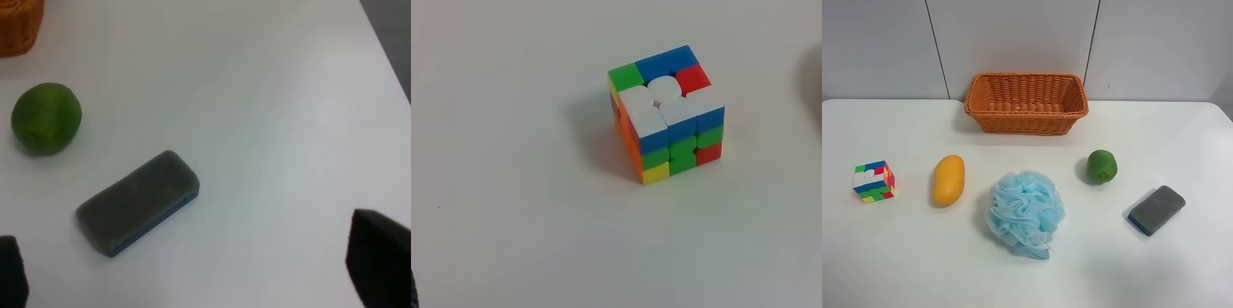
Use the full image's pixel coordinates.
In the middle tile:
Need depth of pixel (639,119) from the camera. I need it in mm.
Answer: Roughly 347 millimetres from the viewpoint.
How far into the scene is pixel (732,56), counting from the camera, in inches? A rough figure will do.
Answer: Roughly 18 inches.
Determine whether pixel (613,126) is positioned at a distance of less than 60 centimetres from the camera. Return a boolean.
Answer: true
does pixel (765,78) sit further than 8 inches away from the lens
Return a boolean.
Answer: true
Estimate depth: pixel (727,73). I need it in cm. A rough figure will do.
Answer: The camera is 46 centimetres from pixel (727,73).
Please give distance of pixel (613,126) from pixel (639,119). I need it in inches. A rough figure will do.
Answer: Just about 3 inches.
